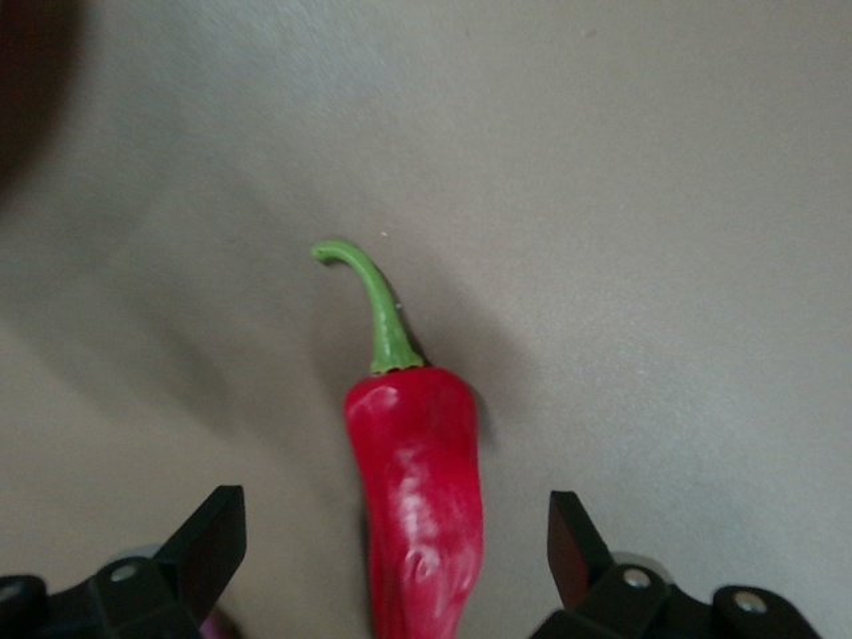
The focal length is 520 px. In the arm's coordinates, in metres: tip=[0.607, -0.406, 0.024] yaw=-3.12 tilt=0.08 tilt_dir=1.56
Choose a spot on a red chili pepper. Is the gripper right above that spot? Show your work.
Red chili pepper: at (414, 506)
Going straight down, the gripper lands at: (397, 520)
Offset right in the image ≈ 0.006 m
Offset up in the image ≈ 0.008 m
Image right, in the arm's axes = (cos(yaw), sin(yaw)) = (cos(-3.12), sin(-3.12)) = (-1.000, -0.022)
Image up, in the arm's axes = (-sin(yaw), cos(yaw)) = (0.022, -1.000)
Move = offset right * image right + offset up * image up = 0.006 * (-1.000, -0.022) + 0.008 * (0.022, -1.000) = (-0.006, -0.008) m
New position = tip + move = (0.607, -0.406) + (-0.006, -0.008) = (0.601, -0.414) m
Length of the move = sqrt((-0.006)^2 + (-0.008)^2) = 0.010 m
Lined up (within 0.02 m)? 0.010 < 0.02, so yes
